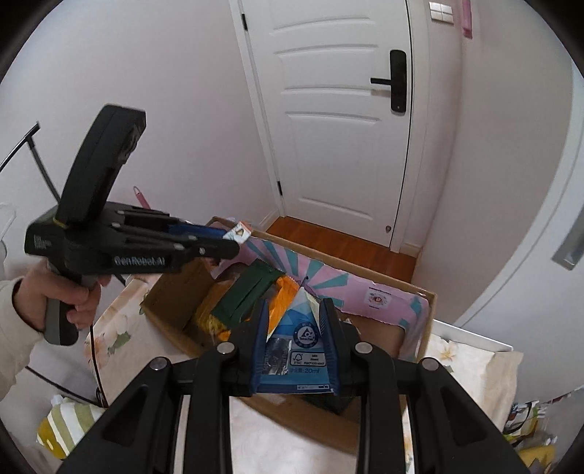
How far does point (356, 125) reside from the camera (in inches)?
33.77

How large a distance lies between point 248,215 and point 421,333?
4.160 feet

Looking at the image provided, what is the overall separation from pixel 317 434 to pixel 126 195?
91.2 centimetres

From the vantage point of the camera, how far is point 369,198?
112.5cm

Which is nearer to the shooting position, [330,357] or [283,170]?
[330,357]

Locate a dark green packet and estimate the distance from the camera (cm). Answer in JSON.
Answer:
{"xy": [248, 291], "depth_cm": 25.7}

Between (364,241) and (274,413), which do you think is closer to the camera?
(274,413)

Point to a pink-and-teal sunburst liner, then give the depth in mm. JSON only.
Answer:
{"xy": [328, 277], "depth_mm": 254}

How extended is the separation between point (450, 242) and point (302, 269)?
0.45 metres

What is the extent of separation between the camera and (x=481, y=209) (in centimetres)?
27.2

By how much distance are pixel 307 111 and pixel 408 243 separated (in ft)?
3.02

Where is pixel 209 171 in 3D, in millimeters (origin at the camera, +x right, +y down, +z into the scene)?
(-399, -368, 975)

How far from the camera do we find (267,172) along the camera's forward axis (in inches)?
52.76

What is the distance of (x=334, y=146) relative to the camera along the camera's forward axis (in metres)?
1.00

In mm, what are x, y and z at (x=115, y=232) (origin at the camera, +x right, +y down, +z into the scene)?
(-109, -10, 106)

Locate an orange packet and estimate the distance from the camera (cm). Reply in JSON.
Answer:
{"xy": [283, 295], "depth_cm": 24.4}

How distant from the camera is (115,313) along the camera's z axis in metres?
0.34

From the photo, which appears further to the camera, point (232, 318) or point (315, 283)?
point (315, 283)

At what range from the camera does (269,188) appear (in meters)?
1.42

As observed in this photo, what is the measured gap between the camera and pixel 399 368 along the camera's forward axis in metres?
0.07
